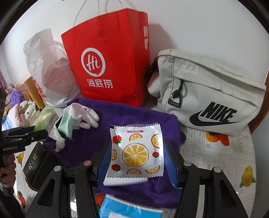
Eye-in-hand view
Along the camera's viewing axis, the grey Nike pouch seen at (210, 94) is 17.9 centimetres out.
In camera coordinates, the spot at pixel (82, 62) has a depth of 25.4 centimetres.
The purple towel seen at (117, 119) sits 29.3 centimetres from the camera.
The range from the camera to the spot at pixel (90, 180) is 5.6 centimetres.
